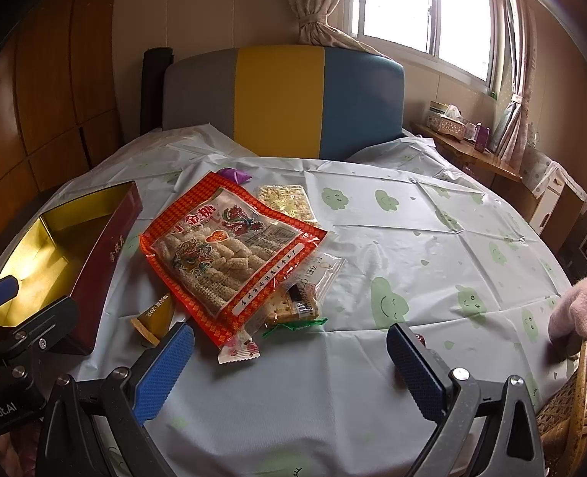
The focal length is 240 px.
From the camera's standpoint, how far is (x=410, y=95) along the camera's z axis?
1.06 meters

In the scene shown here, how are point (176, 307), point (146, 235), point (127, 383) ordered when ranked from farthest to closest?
point (146, 235) → point (176, 307) → point (127, 383)

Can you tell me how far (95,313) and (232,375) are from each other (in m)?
0.16

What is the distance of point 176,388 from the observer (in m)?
0.14

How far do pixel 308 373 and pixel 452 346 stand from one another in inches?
6.04

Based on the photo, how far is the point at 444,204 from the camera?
410 millimetres

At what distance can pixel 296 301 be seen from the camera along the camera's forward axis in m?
0.20

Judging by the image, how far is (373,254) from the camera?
11.19 inches

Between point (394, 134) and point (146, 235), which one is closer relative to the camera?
point (146, 235)

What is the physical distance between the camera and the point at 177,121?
0.90 meters

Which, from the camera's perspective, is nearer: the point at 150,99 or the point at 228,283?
the point at 228,283

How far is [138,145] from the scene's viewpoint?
0.69 meters

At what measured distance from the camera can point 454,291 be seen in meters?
0.24

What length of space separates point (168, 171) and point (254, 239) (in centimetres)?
35.5

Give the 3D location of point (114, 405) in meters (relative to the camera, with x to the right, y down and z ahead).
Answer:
(-0.054, 0.049, 0.041)

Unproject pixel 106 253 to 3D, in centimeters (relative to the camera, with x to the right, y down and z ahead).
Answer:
(-21.8, 1.3, 21.1)

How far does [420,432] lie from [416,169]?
77.9 cm

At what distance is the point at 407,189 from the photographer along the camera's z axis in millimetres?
441

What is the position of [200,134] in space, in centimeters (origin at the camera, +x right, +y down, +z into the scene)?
(-34.1, -39.0, 76.6)

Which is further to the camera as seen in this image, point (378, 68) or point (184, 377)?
point (378, 68)

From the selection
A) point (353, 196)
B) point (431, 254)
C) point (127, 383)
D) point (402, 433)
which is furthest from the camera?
point (353, 196)

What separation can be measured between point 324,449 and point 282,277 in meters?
0.15

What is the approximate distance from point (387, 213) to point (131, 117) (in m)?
1.57
